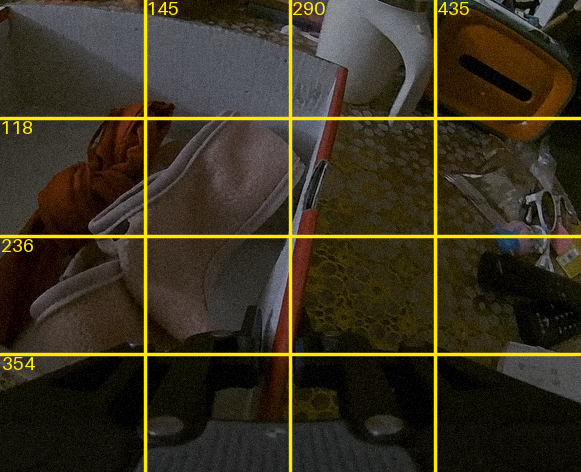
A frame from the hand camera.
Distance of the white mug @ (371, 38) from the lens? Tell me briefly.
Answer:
It's about 30.3 centimetres away.
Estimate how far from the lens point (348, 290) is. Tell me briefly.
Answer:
It's 26.1 centimetres away.
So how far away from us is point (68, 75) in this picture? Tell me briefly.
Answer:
Depth: 24.0 centimetres.
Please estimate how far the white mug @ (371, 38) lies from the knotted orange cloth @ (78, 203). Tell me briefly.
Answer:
It comes to 28.0 centimetres.
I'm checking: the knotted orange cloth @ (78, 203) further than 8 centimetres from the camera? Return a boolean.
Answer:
True
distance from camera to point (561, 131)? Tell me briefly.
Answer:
I'd say 171.8 centimetres.
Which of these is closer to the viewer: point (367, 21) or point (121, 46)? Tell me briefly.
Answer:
Point (121, 46) is nearer.
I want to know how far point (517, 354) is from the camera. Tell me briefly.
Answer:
I'd estimate 24.7 centimetres.
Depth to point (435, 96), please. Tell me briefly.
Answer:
Roughly 38.6 centimetres from the viewpoint.
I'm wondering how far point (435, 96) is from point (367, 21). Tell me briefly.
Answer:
That's roughly 14.2 centimetres.
